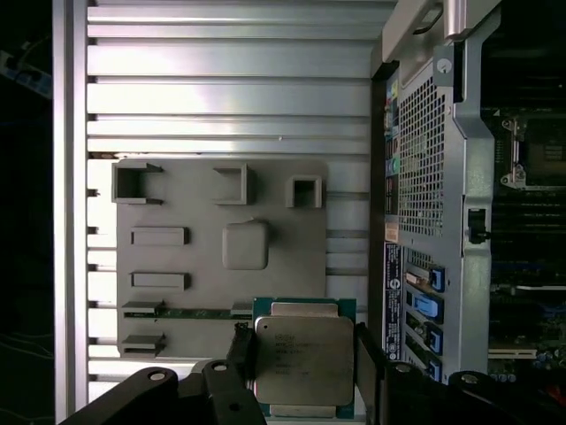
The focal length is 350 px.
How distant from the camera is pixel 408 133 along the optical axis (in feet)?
0.943

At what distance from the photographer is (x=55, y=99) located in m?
0.367

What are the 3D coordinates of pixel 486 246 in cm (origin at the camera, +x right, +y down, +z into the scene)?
(11.7, 1.6, 19.7)

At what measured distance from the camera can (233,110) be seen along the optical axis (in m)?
0.365

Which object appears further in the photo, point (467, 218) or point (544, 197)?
point (544, 197)

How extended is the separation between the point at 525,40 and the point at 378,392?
34.8 cm

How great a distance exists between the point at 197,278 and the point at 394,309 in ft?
0.668

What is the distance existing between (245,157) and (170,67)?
0.123 meters

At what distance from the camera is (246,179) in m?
0.323

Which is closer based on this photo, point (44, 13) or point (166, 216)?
point (166, 216)

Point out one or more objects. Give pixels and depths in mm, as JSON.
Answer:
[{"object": "grey plastic fixture tray", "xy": [204, 292], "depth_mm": 365}, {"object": "cpu", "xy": [303, 358], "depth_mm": 150}]

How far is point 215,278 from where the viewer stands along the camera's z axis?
1.197 feet

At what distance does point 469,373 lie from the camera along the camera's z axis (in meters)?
0.109

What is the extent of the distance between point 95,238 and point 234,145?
0.178 m

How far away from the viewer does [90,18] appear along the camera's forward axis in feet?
1.196

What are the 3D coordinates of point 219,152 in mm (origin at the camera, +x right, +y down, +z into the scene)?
(-64, -70, 367)

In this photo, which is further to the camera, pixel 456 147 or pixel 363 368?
pixel 456 147

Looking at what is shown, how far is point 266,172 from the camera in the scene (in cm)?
36.2
